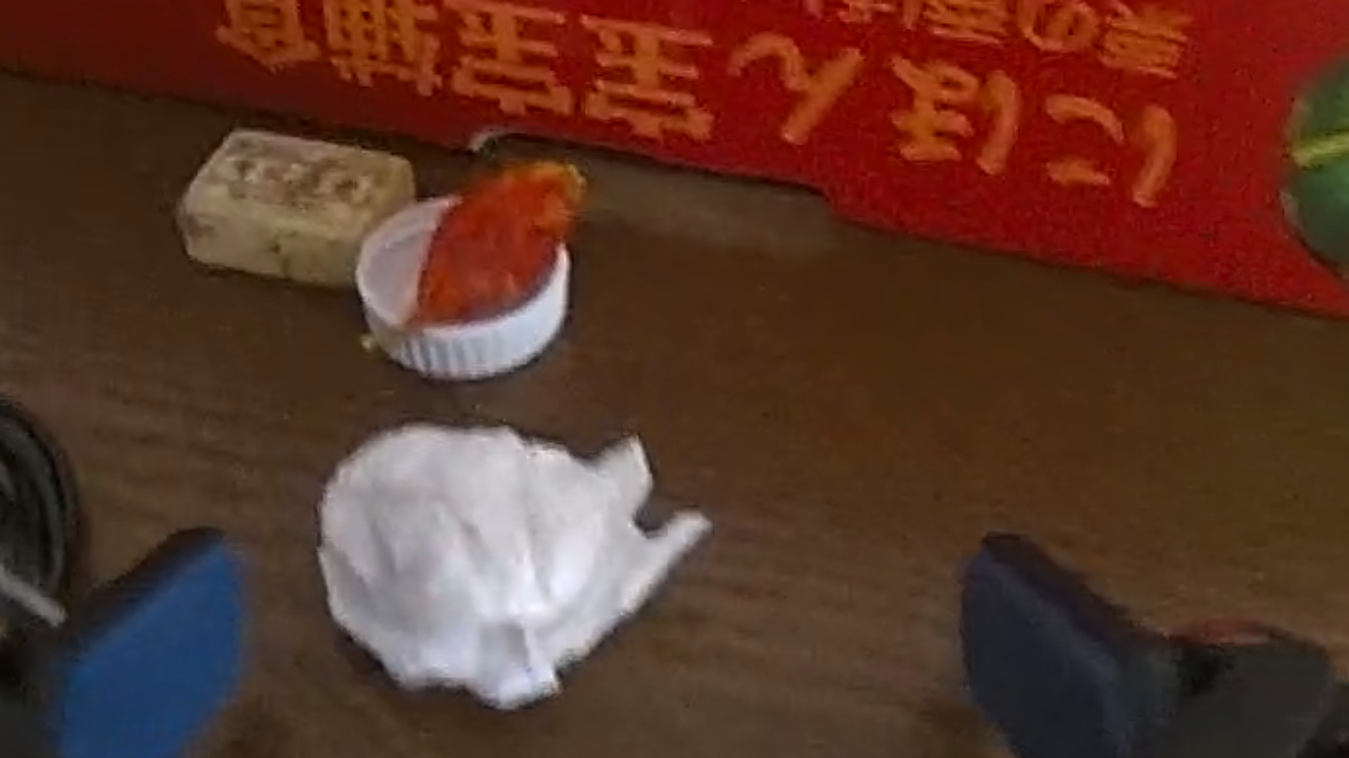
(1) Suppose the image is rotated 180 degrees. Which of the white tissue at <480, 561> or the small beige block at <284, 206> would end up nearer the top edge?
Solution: the white tissue
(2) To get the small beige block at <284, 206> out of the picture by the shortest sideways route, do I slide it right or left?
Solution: left
